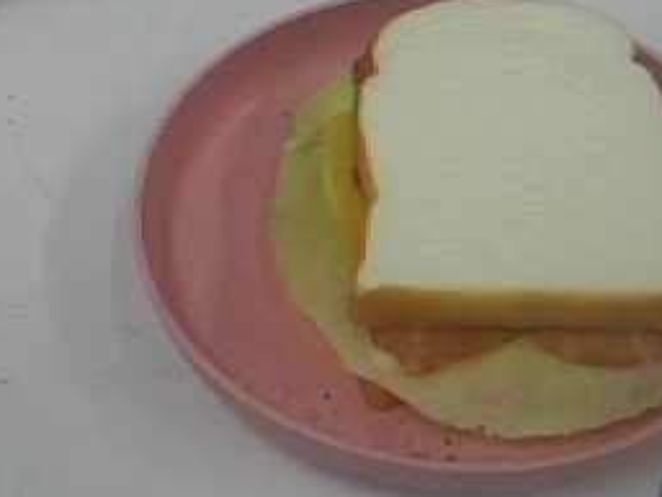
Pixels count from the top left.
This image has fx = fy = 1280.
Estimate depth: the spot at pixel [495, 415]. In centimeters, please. ~39.2 centimeters
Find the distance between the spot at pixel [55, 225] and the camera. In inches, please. ~18.1 inches
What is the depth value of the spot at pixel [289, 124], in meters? ~0.477 meters
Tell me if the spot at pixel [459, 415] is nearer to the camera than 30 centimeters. no
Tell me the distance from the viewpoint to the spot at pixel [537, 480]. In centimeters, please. ~39.0 centimeters
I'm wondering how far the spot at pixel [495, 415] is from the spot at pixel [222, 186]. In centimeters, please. ~13.5 centimeters
